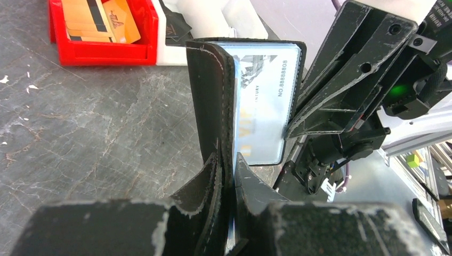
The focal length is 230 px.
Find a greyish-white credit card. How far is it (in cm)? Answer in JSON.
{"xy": [267, 61], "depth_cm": 14.7}
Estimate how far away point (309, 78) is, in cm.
18.7
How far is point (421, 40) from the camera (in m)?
0.177
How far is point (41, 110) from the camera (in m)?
0.260
